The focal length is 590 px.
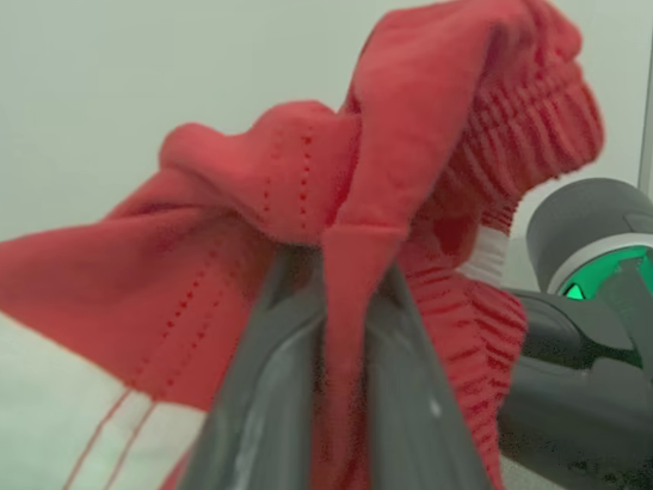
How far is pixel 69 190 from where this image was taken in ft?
1.882

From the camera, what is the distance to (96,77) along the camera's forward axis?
0.562 meters

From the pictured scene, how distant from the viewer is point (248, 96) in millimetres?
669

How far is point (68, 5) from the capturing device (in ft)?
1.714

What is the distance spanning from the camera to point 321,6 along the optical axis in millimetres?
673

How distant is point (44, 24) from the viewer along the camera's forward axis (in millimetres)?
514

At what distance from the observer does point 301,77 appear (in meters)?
0.707

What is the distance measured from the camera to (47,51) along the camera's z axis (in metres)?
0.524
